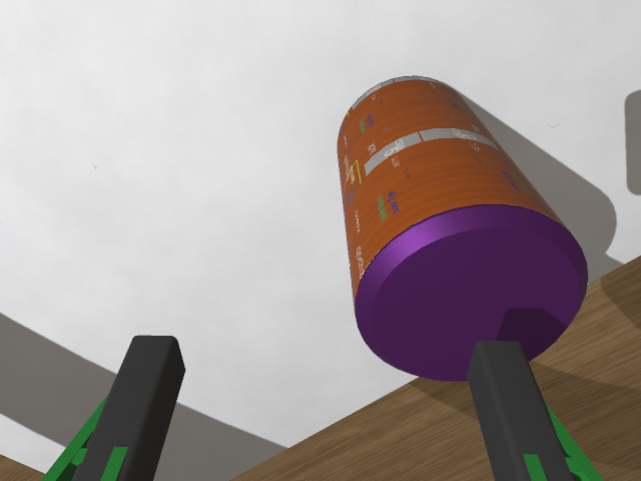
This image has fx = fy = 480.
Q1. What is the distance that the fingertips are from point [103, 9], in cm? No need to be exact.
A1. about 18 centimeters

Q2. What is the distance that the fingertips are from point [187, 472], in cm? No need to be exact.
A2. about 35 centimeters

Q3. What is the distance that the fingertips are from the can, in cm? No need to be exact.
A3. about 4 centimeters

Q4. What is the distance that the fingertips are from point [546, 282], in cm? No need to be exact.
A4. about 6 centimeters

